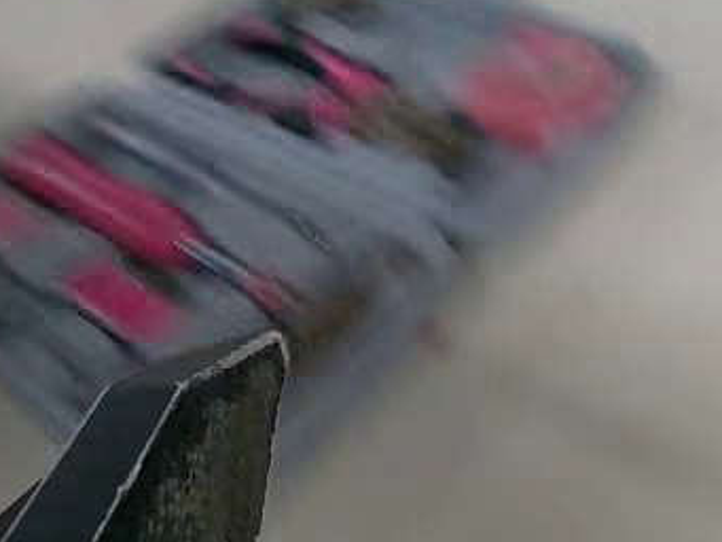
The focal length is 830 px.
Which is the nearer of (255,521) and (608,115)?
(255,521)

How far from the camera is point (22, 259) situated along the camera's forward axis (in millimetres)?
313

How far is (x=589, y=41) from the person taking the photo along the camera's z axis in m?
0.350

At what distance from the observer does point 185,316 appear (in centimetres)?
27.5

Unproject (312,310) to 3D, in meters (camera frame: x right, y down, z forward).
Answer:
(-0.015, 0.013, 0.270)

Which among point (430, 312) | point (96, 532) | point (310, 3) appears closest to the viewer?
point (96, 532)

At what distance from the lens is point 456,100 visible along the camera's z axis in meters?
0.330

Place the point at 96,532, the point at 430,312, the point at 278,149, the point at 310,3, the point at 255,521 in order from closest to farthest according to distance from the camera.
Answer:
1. the point at 96,532
2. the point at 255,521
3. the point at 430,312
4. the point at 278,149
5. the point at 310,3

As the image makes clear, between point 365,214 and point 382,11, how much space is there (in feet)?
0.448

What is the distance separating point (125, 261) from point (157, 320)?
34 millimetres

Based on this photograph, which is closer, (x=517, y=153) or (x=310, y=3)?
(x=517, y=153)

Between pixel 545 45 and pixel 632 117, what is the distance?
0.187 feet

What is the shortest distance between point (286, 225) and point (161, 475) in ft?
0.761

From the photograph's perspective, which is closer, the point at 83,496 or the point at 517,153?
the point at 83,496

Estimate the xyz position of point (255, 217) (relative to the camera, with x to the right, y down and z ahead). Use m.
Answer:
(-0.037, -0.019, 0.304)

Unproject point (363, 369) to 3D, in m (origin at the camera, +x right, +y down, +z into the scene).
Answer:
(0.001, 0.030, 0.254)

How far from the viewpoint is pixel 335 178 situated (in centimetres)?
31.1

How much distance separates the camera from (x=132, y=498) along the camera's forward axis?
64 millimetres

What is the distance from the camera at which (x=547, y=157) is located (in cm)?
29.8

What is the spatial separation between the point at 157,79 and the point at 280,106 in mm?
66

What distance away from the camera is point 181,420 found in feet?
0.239

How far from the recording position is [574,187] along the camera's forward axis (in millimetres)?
293

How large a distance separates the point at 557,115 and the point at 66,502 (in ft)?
0.918
